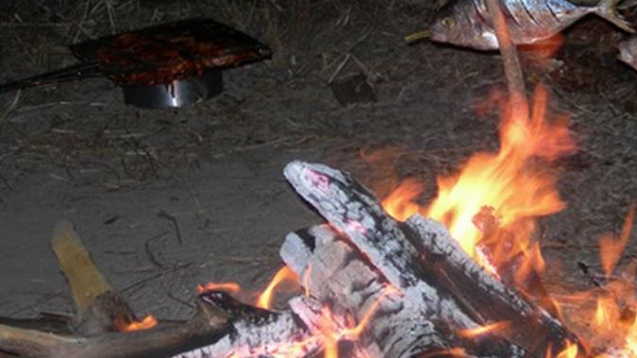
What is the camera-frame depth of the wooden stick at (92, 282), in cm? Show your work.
Edge pixels: (66, 222), (97, 334)
Physical span across the view ~ 37.0 cm
Span in the image = sqrt((97 - 66)**2 + (334 - 222)**2) = 116 px
Focal length ~ 1180 px
Distance = focal length * physical span / span in the image = 1180 * 37.0 / 116 = 376.4 cm
